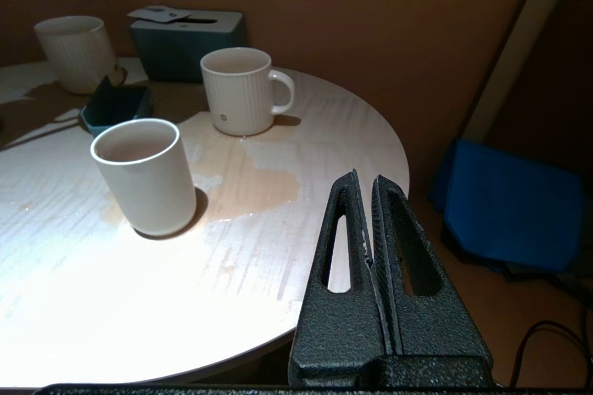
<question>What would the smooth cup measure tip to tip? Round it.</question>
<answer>12 cm</answer>
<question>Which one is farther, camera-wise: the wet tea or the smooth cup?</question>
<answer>the wet tea</answer>
